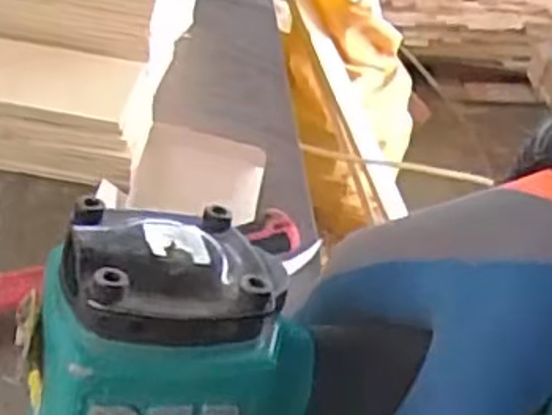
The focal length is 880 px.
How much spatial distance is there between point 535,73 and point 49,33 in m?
1.990

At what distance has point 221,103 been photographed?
1.022m

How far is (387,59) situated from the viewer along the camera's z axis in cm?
184.5

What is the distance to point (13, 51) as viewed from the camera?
2.840 feet

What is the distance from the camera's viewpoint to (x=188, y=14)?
110.1 centimetres

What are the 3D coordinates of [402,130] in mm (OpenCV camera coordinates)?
(277, -171, 1943)

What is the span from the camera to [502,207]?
0.926ft

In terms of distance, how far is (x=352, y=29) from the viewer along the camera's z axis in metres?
1.662

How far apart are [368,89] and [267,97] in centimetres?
81.8

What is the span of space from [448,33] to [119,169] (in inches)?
73.34

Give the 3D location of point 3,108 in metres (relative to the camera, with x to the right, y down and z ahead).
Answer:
(-0.255, -0.093, 0.807)

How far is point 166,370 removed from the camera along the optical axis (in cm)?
21.0

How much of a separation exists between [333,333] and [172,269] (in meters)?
0.068

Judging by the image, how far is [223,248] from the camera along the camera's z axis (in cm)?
23.6

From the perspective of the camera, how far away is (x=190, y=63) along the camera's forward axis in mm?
1053

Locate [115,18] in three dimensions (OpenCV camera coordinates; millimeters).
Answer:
(-166, -196, 895)

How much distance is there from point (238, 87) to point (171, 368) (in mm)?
858

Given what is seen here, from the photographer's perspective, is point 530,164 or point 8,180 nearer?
point 530,164

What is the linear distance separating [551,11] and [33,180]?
213.0cm
